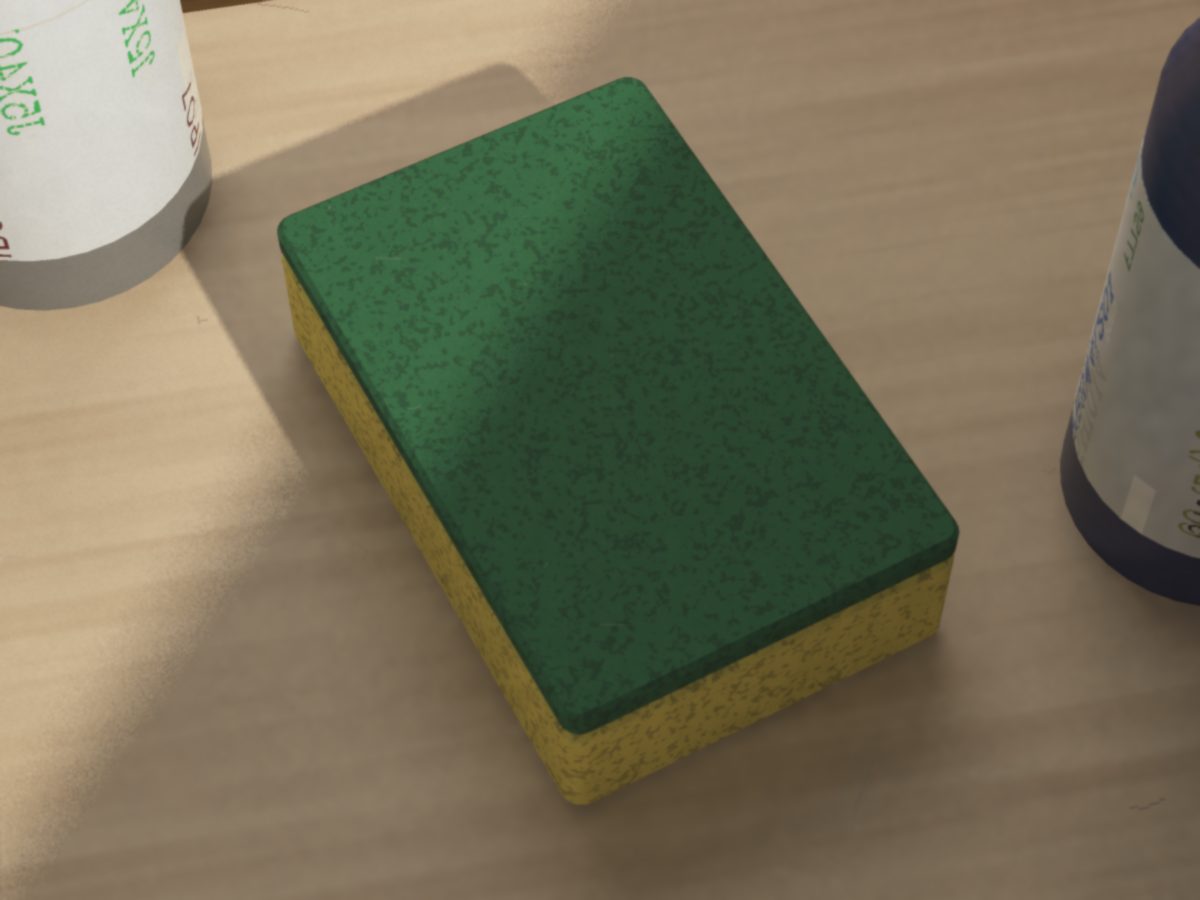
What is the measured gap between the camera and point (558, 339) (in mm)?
436

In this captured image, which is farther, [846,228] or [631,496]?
[846,228]

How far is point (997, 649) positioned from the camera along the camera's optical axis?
0.44 metres

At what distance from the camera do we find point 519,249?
1.463 ft

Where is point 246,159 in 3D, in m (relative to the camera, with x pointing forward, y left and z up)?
(0.497, 0.066, 0.054)

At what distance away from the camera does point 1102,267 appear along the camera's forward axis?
483 mm

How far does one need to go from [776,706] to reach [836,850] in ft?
0.08

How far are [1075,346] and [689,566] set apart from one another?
0.10 metres

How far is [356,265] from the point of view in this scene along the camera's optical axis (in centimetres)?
44.4

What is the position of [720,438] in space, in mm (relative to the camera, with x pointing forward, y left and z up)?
(425, -19, 2)

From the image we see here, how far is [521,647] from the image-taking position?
406mm

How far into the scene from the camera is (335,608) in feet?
1.46

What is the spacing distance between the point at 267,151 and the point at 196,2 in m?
0.50

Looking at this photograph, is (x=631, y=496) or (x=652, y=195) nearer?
(x=631, y=496)

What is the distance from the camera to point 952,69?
50.9cm

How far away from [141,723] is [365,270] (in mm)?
83

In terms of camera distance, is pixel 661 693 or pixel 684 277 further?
pixel 684 277
